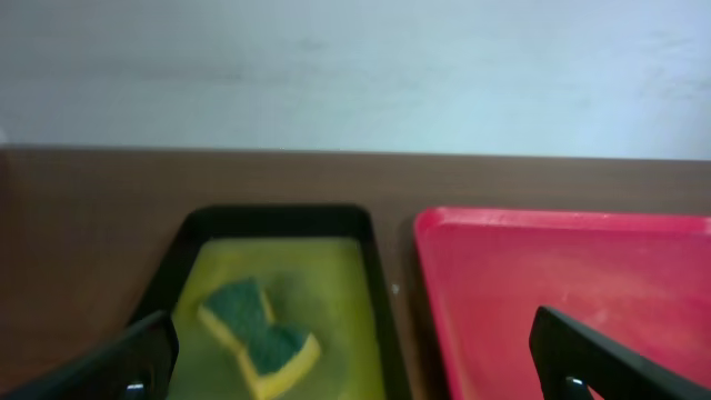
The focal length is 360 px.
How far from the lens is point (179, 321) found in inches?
11.69

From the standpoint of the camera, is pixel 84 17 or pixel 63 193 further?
pixel 84 17

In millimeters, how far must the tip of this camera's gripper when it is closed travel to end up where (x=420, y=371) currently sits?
203

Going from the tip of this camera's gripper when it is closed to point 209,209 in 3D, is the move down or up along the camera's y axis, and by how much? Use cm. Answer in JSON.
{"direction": "up", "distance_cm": 2.5}

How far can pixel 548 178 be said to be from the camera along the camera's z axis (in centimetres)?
56.4

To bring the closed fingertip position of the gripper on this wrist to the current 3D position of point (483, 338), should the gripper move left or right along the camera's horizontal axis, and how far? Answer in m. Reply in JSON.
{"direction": "right", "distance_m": 0.105}

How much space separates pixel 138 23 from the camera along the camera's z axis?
20.44 inches

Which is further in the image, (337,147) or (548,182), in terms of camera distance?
(337,147)

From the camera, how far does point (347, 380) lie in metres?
0.259

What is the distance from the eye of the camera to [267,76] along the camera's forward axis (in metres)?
0.559

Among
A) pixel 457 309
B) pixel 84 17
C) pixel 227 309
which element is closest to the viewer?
pixel 227 309

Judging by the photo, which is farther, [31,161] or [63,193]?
[31,161]

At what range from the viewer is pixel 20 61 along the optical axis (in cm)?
54.0

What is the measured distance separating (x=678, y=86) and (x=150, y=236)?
31.92 inches

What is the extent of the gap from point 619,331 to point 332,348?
24.6 cm

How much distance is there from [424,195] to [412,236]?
10.2 cm

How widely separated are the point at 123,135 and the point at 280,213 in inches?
15.42

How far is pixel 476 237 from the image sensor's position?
1.369ft

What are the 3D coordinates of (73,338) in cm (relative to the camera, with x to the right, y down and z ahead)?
(-22.3, 10.8, 28.0)

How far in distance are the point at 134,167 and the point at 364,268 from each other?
0.408 metres

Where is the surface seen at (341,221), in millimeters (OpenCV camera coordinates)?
(-18, 23, 401)

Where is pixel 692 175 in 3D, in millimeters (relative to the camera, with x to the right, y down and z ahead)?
(562, -43, 599)

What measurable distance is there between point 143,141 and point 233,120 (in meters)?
0.161

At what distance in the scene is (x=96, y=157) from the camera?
57.1cm

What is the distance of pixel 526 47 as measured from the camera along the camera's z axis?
549 millimetres

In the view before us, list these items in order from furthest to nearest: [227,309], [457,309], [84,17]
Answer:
[84,17] → [457,309] → [227,309]

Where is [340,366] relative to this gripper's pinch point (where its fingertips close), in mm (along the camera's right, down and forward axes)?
(-12, 90, 174)
